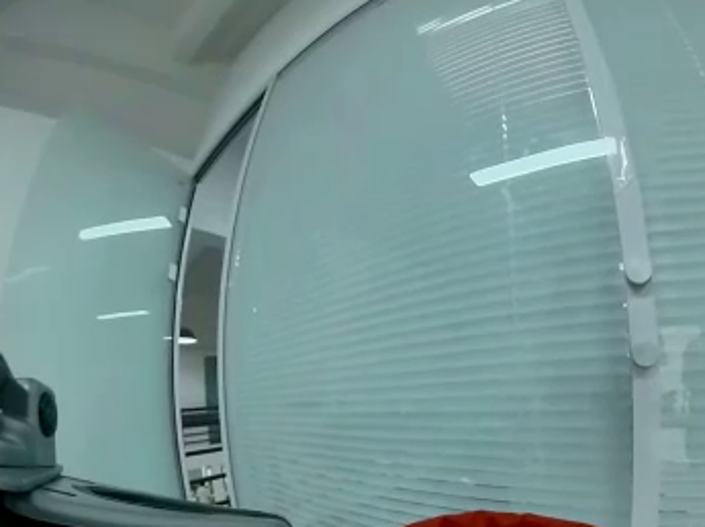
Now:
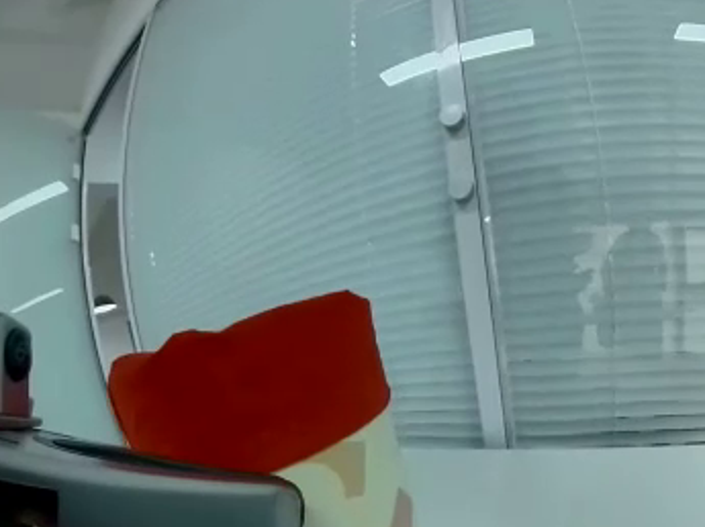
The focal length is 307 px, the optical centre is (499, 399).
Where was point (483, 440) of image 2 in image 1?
out of view
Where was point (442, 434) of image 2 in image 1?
out of view
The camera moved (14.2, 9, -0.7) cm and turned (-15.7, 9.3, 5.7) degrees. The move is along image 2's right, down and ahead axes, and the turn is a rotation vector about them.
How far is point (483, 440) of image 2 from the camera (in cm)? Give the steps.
Same point in image 1: out of view, so can't triangulate
Depth ≈ 44.8 cm
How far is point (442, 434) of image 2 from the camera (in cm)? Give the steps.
Same point in image 1: out of view, so can't triangulate
Depth ≈ 46.2 cm
